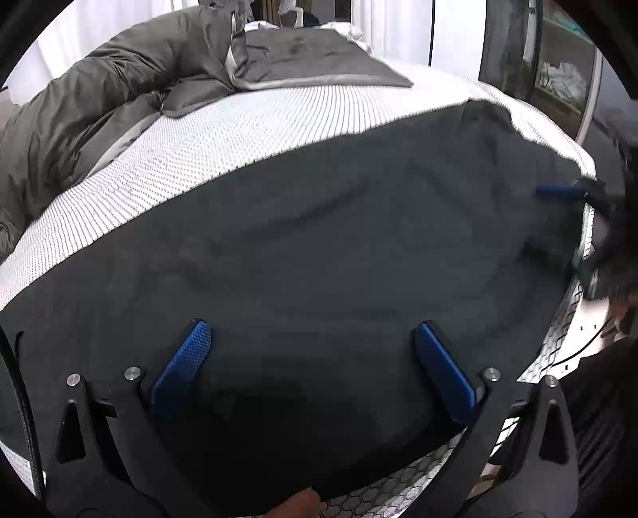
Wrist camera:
Input: How far is the spot at pixel [410, 326] from me, looking through this camera?
Output: 99 mm
Input: At what distance from the camera does the spot at pixel [355, 372] appear?
Output: 89 mm
Input: What's the camera's distance to the spot at pixel [179, 69]?
Output: 454 mm
Input: Range to the spot at pixel [150, 138]?
Output: 447 mm
Input: Please compute the straight-line distance between the spot at pixel [395, 259] and the spot at pixel [355, 372].
Output: 60 mm
